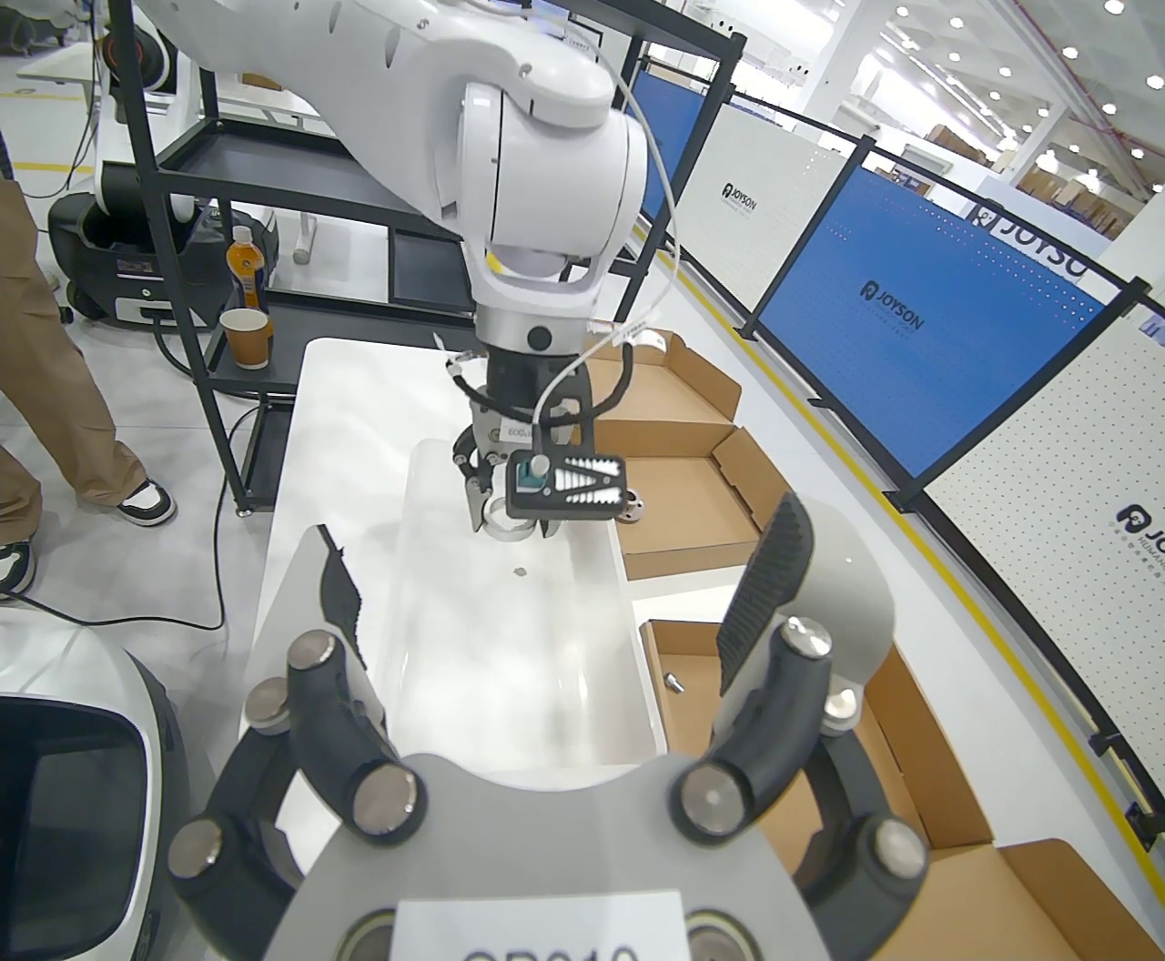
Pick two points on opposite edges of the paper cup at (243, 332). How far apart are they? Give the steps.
Actual size ≈ 10.9 cm
Edges: (243, 308), (245, 368)
Size in pixels = √((245 − 243)² + (368 − 308)²) = 60 px
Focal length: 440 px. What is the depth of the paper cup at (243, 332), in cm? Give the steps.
Depth = focal length × actual size / size in pixels = 440 × 10.9 / 60 = 79.9 cm
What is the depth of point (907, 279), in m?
1.83
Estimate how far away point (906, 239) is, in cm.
182.8
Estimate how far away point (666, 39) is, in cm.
64.8
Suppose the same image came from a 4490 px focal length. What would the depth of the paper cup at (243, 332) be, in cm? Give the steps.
Depth = focal length × actual size / size in pixels = 4490 × 10.9 / 60 = 815.7 cm
